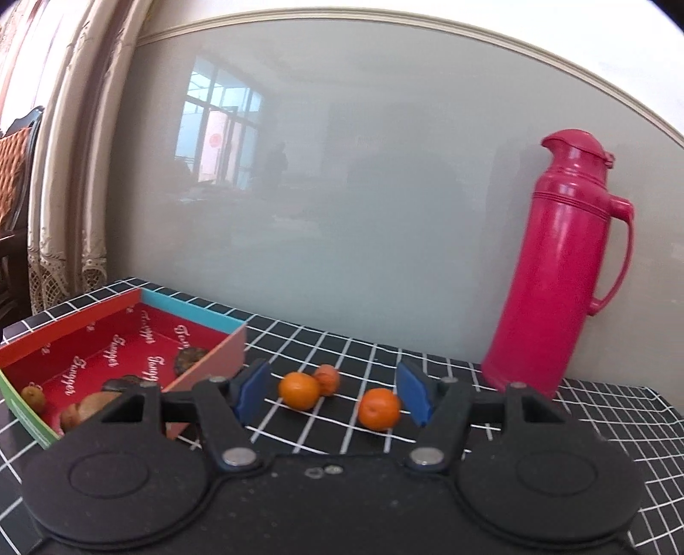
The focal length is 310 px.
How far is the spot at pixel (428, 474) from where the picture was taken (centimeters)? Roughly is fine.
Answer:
About 5 cm.
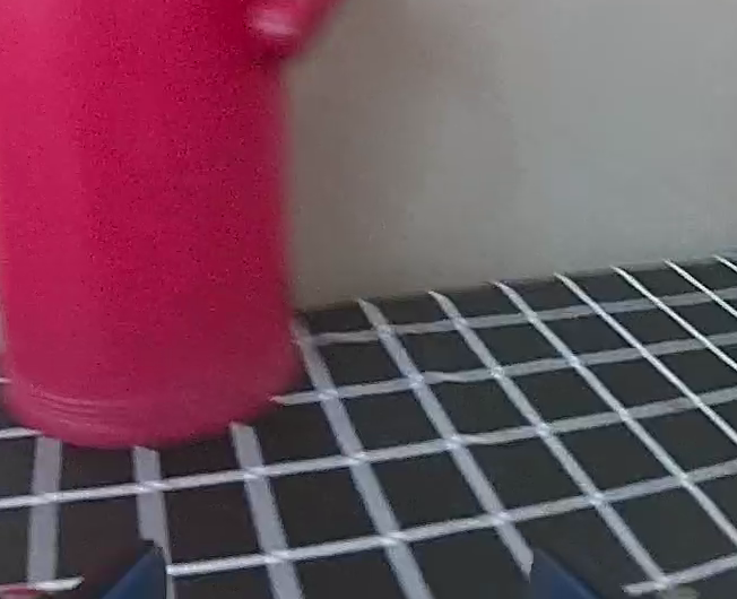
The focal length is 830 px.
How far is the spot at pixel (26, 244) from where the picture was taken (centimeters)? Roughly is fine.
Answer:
About 30 cm.
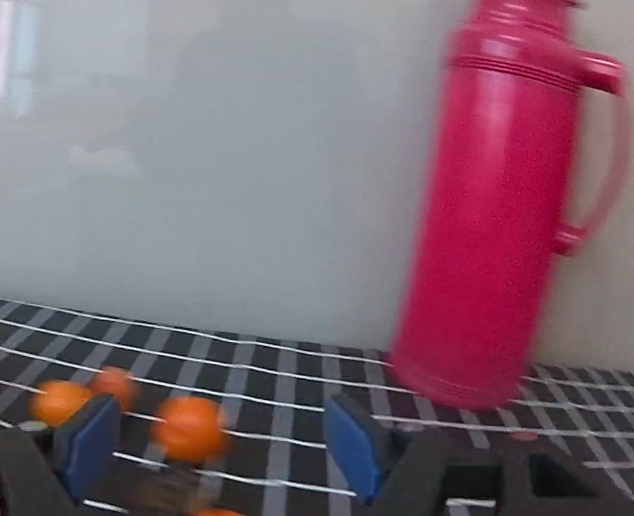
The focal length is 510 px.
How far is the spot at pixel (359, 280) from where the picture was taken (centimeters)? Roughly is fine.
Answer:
About 52 cm.
